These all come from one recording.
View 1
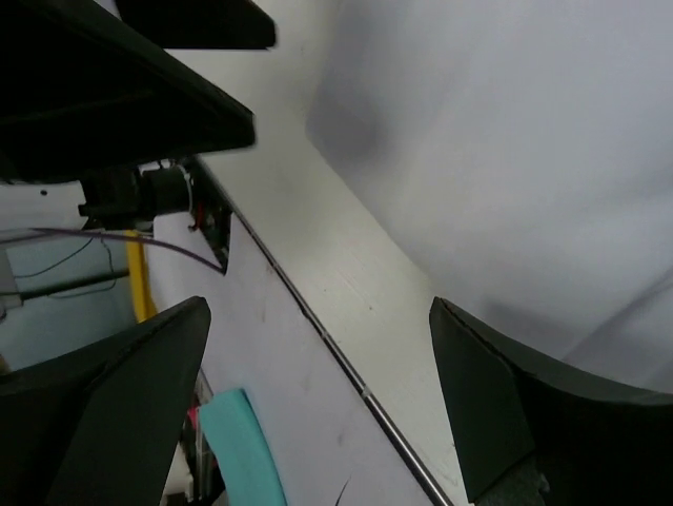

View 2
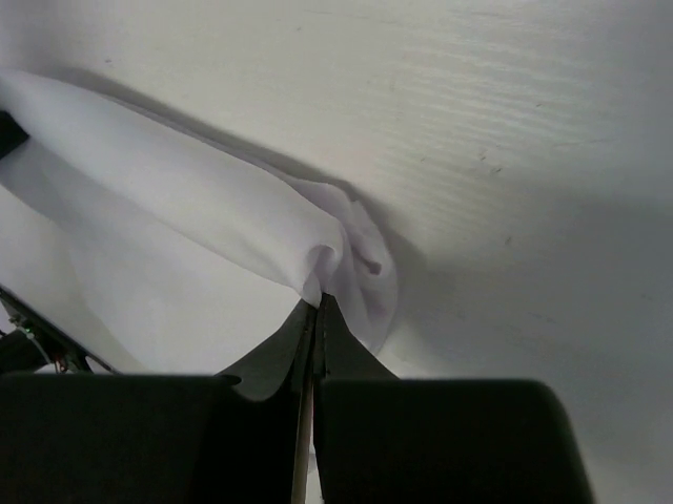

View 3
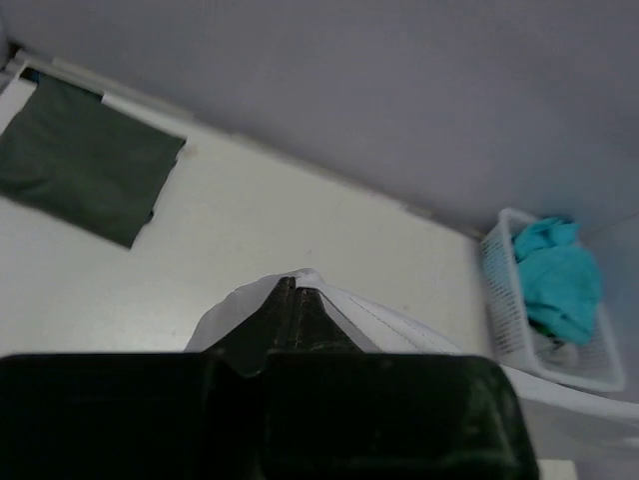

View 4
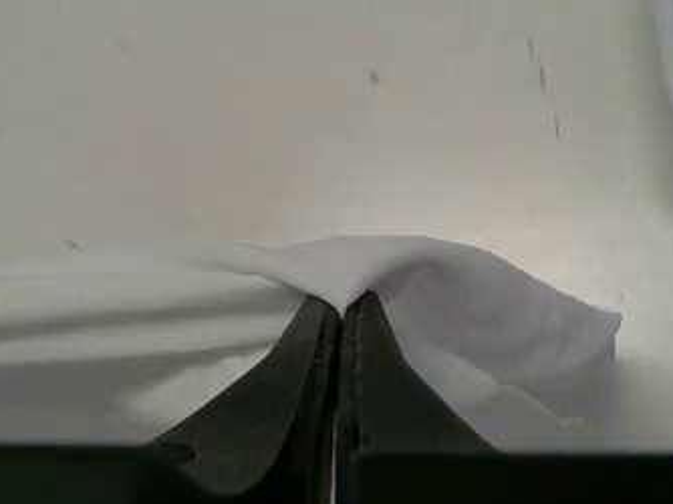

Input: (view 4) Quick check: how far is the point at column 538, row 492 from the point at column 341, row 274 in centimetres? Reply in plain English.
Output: The actual distance between the point at column 538, row 492 and the point at column 341, row 274 is close to 11.3 centimeters.
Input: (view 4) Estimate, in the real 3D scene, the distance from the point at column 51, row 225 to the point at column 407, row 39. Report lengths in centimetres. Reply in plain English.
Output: distance from the point at column 51, row 225 to the point at column 407, row 39 is roughly 29.1 centimeters
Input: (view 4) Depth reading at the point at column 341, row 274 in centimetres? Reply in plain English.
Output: Measured from the camera, the point at column 341, row 274 is 14.5 centimeters away.
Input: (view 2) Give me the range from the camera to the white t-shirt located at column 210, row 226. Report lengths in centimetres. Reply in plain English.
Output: The white t-shirt located at column 210, row 226 lies at roughly 16.5 centimeters from the camera.
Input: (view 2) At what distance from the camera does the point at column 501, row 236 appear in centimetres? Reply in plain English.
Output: As far as I can tell, the point at column 501, row 236 is 13.1 centimeters from the camera.
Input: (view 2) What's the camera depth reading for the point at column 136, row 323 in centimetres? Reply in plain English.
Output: The image puts the point at column 136, row 323 at a depth of 34.8 centimeters.
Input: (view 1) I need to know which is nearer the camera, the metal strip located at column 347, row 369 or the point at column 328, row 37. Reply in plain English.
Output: The metal strip located at column 347, row 369 and the point at column 328, row 37 differ in depth, and the closer of them is the point at column 328, row 37.
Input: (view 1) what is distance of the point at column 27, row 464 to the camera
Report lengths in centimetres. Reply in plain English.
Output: The point at column 27, row 464 lies at roughly 6.3 centimeters from the camera.
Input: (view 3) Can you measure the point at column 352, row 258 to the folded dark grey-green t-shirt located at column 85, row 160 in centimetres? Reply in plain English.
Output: The estimated distance from the folded dark grey-green t-shirt located at column 85, row 160 to the point at column 352, row 258 is 45.0 centimeters.
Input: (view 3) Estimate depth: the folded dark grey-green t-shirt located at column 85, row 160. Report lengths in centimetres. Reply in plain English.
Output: The folded dark grey-green t-shirt located at column 85, row 160 sits 54.1 centimeters from the camera.
